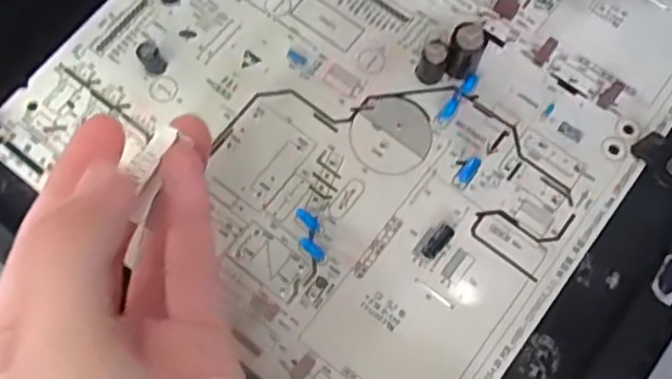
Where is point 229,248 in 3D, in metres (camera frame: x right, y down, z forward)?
(-0.037, 0.020, 0.218)

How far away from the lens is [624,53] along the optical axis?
0.238 meters

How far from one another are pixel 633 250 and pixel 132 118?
183mm

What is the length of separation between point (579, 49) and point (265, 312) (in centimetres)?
15.2

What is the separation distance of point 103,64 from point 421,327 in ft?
0.497

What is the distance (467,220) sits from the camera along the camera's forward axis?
0.722 feet

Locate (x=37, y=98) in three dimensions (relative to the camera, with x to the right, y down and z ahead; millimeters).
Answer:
(-111, -34, 235)

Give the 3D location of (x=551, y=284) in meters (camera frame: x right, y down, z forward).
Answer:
(0.073, 0.032, 0.214)

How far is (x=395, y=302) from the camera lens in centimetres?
21.2

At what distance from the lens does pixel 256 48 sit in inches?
9.43

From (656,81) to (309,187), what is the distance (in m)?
0.135

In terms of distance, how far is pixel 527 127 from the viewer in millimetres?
230

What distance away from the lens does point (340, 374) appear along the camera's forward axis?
0.205 metres

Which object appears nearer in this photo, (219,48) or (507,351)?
(507,351)

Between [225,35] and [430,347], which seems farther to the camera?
[225,35]

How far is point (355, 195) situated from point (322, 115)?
33 millimetres

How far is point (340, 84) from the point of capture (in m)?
0.235

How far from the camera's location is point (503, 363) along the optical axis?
207 millimetres

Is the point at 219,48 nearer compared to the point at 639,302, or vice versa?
the point at 639,302

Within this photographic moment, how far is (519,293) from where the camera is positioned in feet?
0.698

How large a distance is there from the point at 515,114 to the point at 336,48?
0.071m
